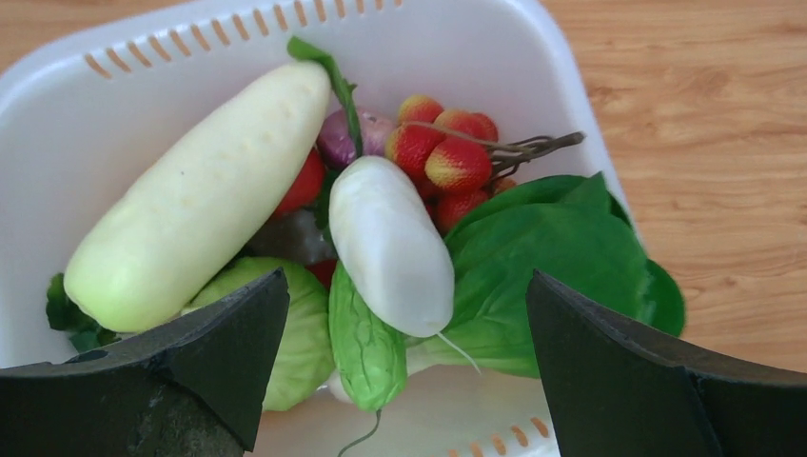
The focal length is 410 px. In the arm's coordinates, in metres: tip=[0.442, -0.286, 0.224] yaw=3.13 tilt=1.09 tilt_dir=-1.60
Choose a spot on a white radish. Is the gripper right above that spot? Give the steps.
White radish: at (200, 202)
Spot straight below the gripper: (403, 290)
Offset right in the image ≈ -0.112 m
Offset up in the image ≈ 0.047 m
Image right, in the arm's axes = (cos(yaw), sin(yaw)) = (cos(3.13), sin(3.13)) = (-1.000, 0.012)
Image up, in the arm's axes = (-sin(yaw), cos(yaw)) = (-0.012, -1.000)
Move = offset right × image right + offset up × image up = -0.112 × (-1.000, 0.012) + 0.047 × (-0.012, -1.000) = (0.111, -0.048) m
Goal = tip + move = (0.442, -0.286) + (0.111, -0.048) = (0.553, -0.334) m
Distance to move = √(0.111² + (-0.048)²) = 0.121 m
Lined up (within 0.02 m)? 0.121 ≥ 0.02, so no
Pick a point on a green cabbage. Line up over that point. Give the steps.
Green cabbage: at (304, 362)
Spot straight below the gripper: (403, 290)
Offset right in the image ≈ -0.057 m
Offset up in the image ≈ -0.040 m
Image right, in the arm's axes = (cos(yaw), sin(yaw)) = (cos(3.13), sin(3.13)) = (-1.000, 0.012)
Image up, in the arm's axes = (-sin(yaw), cos(yaw)) = (-0.012, -1.000)
Move = offset right × image right + offset up × image up = -0.057 × (-1.000, 0.012) + (-0.040) × (-0.012, -1.000) = (0.057, 0.039) m
Goal = tip + move = (0.442, -0.286) + (0.057, 0.039) = (0.499, -0.247) m
Distance to move = √(0.057² + 0.039²) = 0.069 m
Lined up before moving (within 0.02 m)? 0.069 ≥ 0.02, so no
